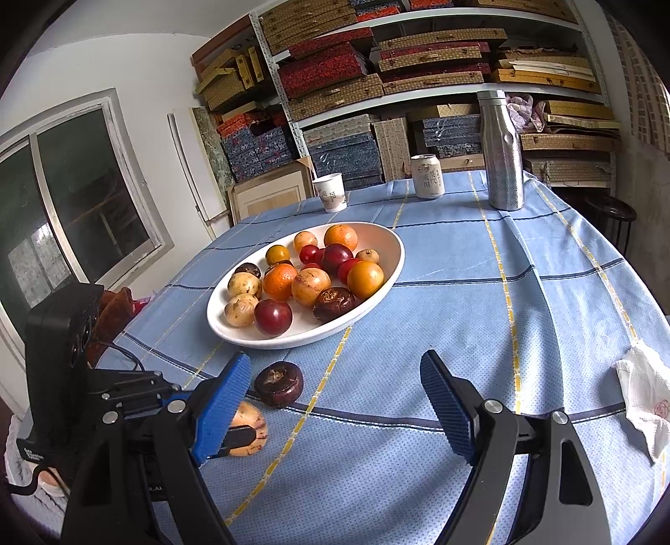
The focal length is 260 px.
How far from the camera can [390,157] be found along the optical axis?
1.274 metres

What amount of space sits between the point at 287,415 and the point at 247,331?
11.9cm

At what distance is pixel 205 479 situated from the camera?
0.464ft

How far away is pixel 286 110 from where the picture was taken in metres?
1.226

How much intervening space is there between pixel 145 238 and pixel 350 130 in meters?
1.347

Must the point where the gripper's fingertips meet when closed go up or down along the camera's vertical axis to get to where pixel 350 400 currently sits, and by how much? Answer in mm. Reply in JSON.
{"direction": "down", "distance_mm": 52}

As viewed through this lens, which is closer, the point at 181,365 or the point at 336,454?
the point at 336,454

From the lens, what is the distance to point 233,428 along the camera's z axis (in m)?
0.140

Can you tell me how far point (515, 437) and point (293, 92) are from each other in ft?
4.983

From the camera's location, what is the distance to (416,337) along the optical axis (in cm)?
21.8

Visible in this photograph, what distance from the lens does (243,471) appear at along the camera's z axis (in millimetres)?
147

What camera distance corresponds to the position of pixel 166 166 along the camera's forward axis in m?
1.200

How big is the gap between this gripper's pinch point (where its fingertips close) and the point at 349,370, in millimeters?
90

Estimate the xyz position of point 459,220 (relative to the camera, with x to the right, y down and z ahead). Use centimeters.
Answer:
(20.1, -10.7, 38.0)

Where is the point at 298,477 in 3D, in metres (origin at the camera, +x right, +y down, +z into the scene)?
(-0.026, 0.130, 0.138)

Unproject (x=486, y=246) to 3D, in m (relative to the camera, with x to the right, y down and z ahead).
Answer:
(0.197, -0.052, 0.297)

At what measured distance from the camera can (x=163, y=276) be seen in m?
1.236

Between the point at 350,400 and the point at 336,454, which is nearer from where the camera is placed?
the point at 336,454

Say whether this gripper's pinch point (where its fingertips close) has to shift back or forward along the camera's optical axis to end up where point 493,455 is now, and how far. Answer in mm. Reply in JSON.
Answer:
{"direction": "back", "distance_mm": 80}

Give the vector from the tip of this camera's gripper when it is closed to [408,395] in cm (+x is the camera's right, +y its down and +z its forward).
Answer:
(5.1, 4.5, 4.4)

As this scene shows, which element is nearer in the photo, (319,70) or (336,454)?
(336,454)

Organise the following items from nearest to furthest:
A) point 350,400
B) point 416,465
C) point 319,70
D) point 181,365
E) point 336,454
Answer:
point 416,465 < point 336,454 < point 350,400 < point 181,365 < point 319,70

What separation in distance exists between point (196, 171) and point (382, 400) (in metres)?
1.754

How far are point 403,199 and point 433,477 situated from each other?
1.731 feet

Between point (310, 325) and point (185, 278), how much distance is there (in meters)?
0.424

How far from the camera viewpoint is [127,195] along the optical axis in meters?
1.063

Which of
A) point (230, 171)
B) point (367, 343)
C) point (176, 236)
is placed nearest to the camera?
point (367, 343)
